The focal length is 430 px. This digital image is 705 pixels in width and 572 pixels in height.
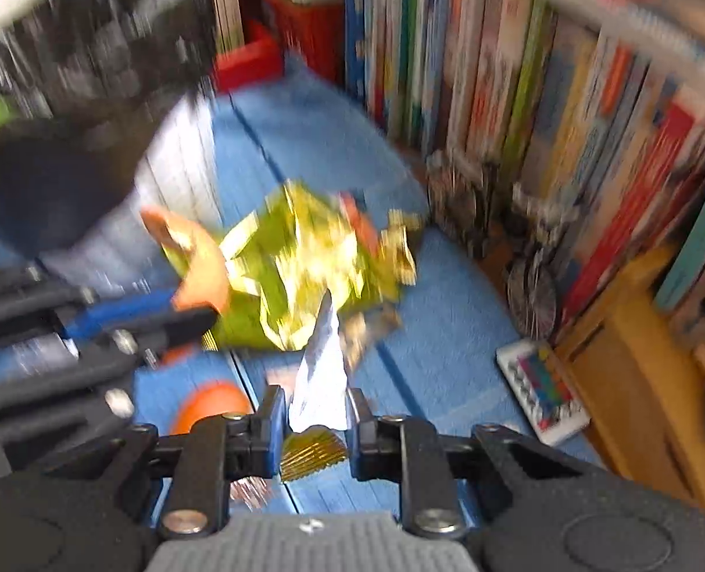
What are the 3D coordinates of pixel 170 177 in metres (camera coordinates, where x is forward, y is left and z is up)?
(0.277, 0.126, 0.076)

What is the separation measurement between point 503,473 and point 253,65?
0.553 m

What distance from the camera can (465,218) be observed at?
34.7 cm

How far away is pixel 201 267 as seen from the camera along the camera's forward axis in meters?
0.164

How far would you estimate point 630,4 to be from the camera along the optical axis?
0.164 metres

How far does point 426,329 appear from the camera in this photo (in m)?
0.338

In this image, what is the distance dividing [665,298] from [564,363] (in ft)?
0.337

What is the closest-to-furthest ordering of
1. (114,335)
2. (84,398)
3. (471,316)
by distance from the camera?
1. (84,398)
2. (114,335)
3. (471,316)

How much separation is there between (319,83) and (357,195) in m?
0.162

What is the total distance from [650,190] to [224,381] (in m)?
0.311

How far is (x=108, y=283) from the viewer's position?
323 millimetres

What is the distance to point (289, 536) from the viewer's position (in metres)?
0.050

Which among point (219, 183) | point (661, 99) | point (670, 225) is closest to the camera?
point (661, 99)

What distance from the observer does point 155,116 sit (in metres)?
0.221

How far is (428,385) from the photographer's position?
1.031ft

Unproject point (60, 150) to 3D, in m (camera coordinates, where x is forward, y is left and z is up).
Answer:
(0.181, 0.152, 0.073)

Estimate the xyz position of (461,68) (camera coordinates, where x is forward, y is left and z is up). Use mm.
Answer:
(318, -93, 178)

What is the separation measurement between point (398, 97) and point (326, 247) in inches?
7.58

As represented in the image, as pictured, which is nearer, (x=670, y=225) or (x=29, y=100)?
(x=29, y=100)

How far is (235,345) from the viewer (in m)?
0.329

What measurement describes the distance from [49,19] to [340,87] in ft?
1.106

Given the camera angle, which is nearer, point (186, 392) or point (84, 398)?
point (84, 398)

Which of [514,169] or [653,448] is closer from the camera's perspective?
[653,448]
